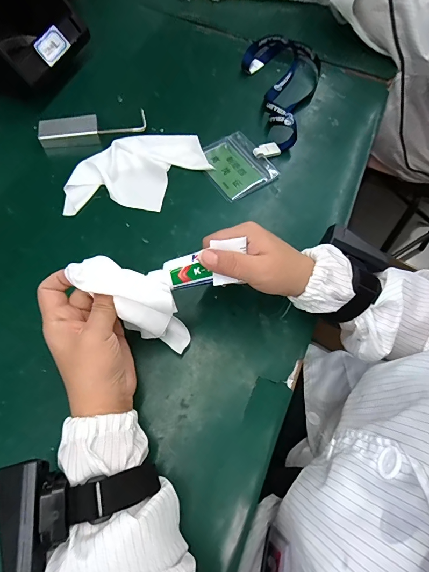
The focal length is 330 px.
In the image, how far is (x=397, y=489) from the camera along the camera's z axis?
196 millimetres

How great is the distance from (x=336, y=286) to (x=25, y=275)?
325mm

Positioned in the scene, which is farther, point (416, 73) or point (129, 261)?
point (416, 73)

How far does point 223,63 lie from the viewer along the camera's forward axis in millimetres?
547

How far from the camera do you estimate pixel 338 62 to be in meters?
0.553

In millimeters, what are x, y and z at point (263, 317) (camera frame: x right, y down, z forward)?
(54, 34, 361)

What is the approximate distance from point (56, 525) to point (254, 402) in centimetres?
17.9

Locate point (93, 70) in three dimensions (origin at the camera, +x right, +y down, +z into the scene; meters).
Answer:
(-0.195, -0.349, 0.535)

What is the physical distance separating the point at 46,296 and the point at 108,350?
71 mm

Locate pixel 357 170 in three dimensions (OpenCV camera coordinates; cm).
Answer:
(19.4, -15.7, 45.2)

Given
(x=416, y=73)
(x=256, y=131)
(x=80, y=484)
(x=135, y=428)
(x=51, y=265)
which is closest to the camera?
(x=80, y=484)

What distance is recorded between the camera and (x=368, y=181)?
3.750ft

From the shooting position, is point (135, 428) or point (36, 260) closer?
point (135, 428)

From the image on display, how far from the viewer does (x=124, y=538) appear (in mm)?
211

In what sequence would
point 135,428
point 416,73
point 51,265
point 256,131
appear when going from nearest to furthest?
point 135,428 < point 51,265 < point 256,131 < point 416,73

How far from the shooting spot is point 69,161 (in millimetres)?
447

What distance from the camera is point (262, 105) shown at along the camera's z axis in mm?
492

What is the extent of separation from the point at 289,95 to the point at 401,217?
0.873 meters

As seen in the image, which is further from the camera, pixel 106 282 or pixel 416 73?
pixel 416 73

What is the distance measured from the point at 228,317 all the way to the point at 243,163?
22.2 cm

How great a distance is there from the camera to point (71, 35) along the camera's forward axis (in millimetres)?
488

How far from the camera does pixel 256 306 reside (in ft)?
1.197

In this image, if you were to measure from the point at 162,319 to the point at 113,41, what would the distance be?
52.2 centimetres
